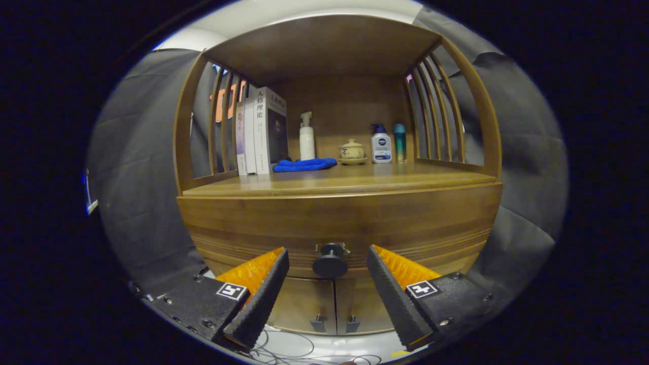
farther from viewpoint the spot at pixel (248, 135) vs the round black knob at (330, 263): spot at pixel (248, 135)
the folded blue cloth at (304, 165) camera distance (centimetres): 38
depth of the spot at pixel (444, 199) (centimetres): 16
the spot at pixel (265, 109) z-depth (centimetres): 34
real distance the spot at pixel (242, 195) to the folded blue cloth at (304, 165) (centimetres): 22
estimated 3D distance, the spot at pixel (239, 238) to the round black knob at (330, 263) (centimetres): 14
